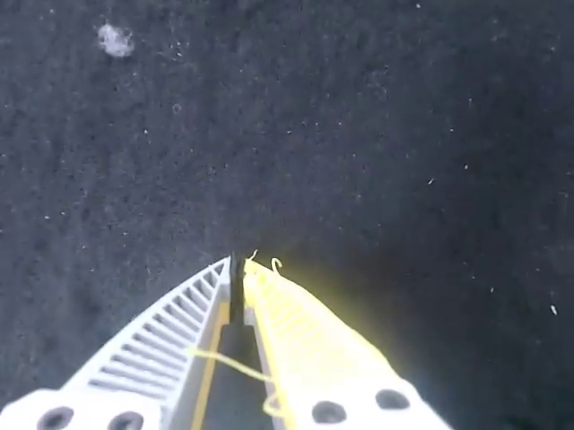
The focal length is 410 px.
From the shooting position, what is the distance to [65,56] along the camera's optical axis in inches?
5.45

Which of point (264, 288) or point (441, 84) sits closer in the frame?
point (264, 288)

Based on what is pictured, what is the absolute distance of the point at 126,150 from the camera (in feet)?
0.448

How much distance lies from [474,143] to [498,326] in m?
0.061

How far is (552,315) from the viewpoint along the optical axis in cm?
13.4

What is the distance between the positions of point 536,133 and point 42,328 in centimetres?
17.6

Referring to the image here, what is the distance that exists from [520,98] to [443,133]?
29 mm

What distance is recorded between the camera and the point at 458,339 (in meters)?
0.134

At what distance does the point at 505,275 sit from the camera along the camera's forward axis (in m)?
0.135

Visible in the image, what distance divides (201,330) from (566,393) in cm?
12.3

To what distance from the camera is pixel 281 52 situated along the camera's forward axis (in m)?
0.139

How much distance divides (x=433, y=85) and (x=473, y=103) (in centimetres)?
1.5

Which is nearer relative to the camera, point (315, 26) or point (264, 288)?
point (264, 288)

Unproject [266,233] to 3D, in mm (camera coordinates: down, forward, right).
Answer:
(8, 135, -3)

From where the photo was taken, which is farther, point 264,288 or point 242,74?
point 242,74

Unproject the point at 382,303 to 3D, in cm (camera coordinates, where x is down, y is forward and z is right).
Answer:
(3.1, 13.5, 3.5)

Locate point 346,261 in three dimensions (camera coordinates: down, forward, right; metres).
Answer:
(0.017, 0.135, 0.023)

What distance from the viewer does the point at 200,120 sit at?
5.40 inches

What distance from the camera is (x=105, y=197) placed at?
0.136 meters

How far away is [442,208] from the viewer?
0.447ft

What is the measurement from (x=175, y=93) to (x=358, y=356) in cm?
10.0
